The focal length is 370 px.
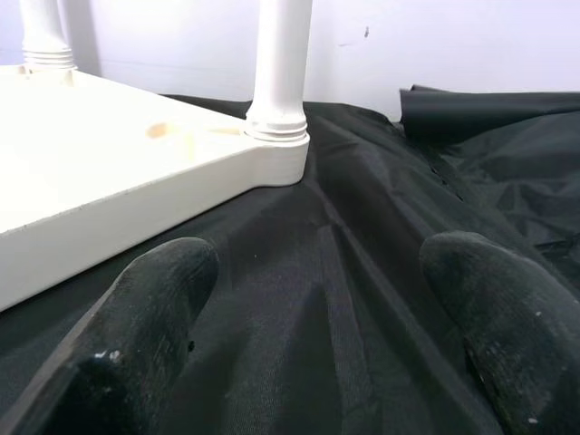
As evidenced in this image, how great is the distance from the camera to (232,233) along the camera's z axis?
22.7 centimetres

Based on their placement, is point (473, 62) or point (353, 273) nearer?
point (353, 273)

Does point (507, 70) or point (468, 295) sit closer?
point (468, 295)

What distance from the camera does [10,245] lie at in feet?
0.50

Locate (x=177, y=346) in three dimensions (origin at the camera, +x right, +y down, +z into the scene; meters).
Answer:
(-0.023, 0.027, 0.073)

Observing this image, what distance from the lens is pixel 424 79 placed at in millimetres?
421

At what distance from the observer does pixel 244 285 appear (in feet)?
0.61

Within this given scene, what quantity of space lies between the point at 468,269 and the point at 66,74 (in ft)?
1.60

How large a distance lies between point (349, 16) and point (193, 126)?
226 millimetres

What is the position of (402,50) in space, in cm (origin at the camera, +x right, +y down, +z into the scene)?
(12.7, -18.3, 41.0)

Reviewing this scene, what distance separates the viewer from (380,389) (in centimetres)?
14.1

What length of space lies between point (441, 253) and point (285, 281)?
0.11m

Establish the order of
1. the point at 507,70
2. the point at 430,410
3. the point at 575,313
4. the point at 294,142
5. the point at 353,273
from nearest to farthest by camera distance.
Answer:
the point at 575,313 < the point at 430,410 < the point at 353,273 < the point at 294,142 < the point at 507,70

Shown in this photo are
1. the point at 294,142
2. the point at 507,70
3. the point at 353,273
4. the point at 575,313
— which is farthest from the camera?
the point at 507,70

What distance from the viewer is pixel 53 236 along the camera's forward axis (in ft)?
0.55

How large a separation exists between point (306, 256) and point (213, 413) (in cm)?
10.6

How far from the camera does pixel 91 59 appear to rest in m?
0.43

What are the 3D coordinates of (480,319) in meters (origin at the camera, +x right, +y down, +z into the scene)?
(0.039, 0.022, 0.074)

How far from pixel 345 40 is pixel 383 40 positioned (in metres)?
0.04

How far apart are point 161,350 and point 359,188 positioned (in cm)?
21.0

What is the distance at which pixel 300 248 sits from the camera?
0.22 metres

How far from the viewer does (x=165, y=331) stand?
2.71 inches
